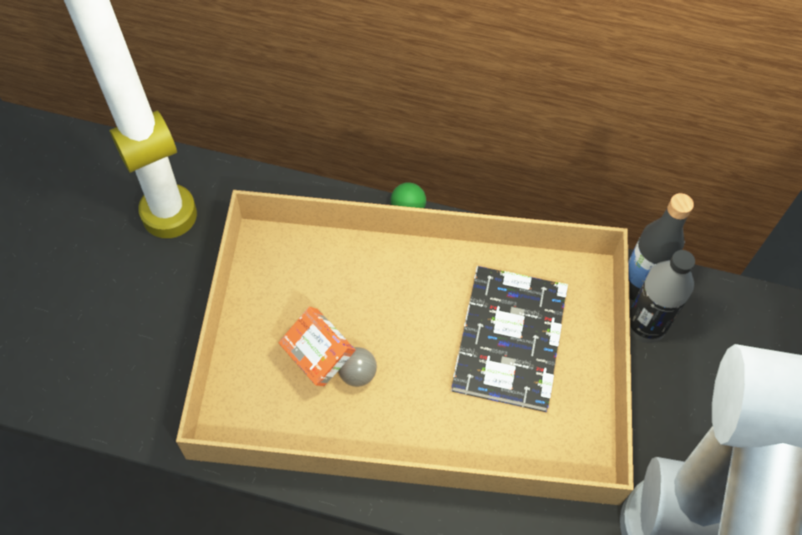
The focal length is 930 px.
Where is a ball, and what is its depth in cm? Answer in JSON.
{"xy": [408, 196], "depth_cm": 144.7}
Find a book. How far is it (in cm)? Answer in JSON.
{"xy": [510, 338], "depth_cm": 137.1}
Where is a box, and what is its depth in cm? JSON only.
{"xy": [317, 346], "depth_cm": 130.1}
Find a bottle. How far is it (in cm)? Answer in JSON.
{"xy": [662, 298], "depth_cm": 127.8}
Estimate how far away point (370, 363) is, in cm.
131.1
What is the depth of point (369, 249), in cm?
145.8
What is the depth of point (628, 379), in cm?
128.4
